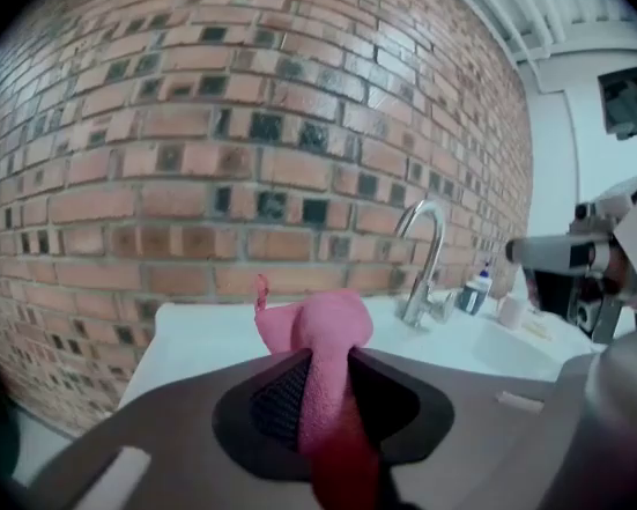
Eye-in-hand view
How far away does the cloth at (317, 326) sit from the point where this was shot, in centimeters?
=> 10.2 centimetres
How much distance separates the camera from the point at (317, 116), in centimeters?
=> 25.5 centimetres
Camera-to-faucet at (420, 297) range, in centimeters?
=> 33.8 centimetres
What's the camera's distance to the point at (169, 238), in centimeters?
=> 22.8 centimetres
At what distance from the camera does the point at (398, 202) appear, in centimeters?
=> 34.9 centimetres
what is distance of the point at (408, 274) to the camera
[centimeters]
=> 40.9 centimetres
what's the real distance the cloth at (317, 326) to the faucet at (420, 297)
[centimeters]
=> 32.7 centimetres
